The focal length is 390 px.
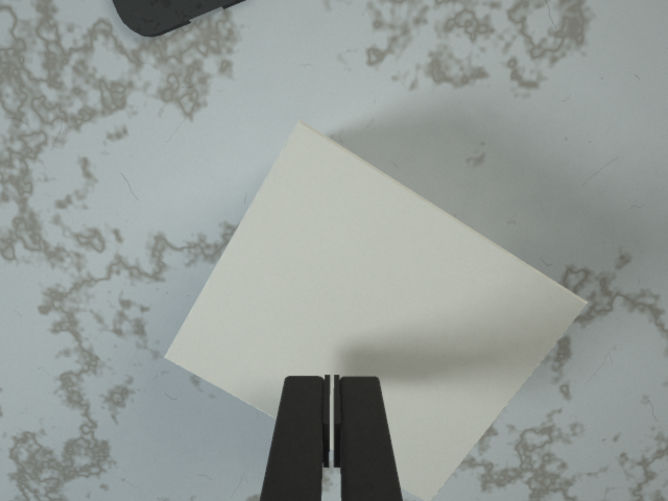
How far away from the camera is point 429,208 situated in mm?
111

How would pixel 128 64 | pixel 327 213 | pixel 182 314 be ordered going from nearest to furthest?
pixel 327 213
pixel 128 64
pixel 182 314

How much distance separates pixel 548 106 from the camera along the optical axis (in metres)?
0.165

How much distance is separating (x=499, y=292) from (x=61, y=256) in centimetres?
18.9

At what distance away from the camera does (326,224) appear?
11.2 centimetres

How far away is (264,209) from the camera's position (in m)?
0.112

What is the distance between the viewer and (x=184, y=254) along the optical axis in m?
0.181

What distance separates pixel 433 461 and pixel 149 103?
17.8cm

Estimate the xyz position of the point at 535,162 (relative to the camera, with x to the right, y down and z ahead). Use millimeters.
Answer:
(88, -38, 169)

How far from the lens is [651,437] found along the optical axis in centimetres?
19.5

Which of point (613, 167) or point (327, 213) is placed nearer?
point (327, 213)

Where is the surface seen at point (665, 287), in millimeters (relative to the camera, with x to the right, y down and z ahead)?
(153, 17, 180)

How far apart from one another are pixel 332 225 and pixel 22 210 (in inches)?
6.17

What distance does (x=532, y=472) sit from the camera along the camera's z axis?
200 millimetres

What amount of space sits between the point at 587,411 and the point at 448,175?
13.7 centimetres

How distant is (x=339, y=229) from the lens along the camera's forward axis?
0.112 m

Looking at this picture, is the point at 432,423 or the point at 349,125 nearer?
the point at 432,423
